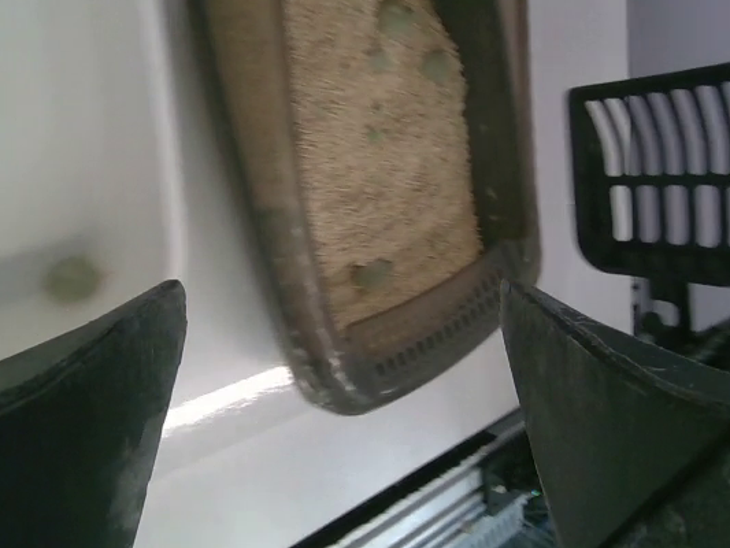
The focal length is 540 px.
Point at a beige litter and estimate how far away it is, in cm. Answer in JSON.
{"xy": [377, 82], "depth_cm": 42.9}
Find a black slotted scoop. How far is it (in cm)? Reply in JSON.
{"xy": [669, 156], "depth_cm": 28.8}
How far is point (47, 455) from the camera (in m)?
0.082
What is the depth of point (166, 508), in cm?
37.4
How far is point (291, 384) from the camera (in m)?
0.424
